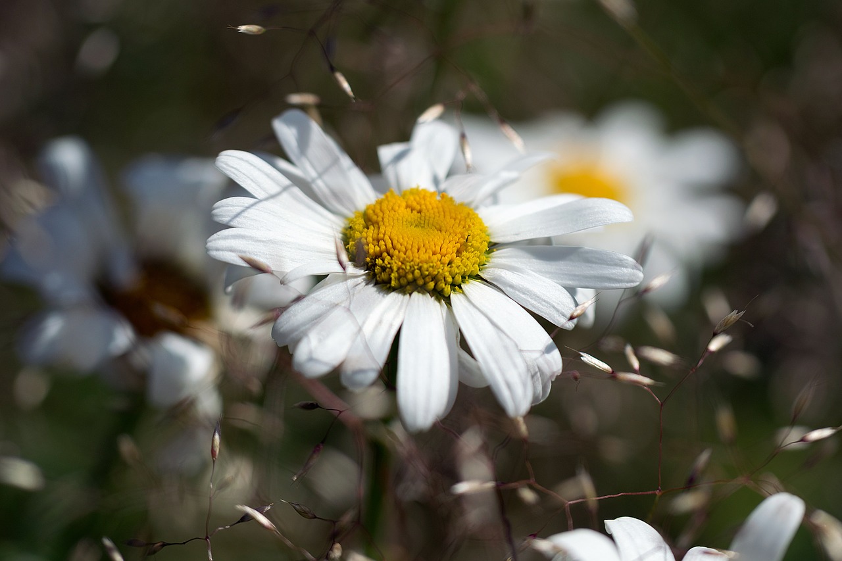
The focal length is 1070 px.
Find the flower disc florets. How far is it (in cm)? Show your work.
Position in the image: (418, 242)
Endpoints: (345, 233), (487, 250)
Apparent size = √((487 - 345)² + (250 - 233)²) = 143 px
Actual size ≈ 1.5 cm
Depth = focal length × actual size / apparent size = 1070 × 1.5 / 143 = 11.2 cm
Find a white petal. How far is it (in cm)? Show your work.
Position in the image: (552, 218)
Endpoints: (486, 225), (629, 210)
Apparent size = √((629 - 486)² + (225 - 210)²) = 144 px
Actual size ≈ 1.5 cm
Depth = focal length × actual size / apparent size = 1070 × 1.5 / 144 = 11.1 cm
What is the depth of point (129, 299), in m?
0.149
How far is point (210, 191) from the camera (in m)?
0.148
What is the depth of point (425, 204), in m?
0.113
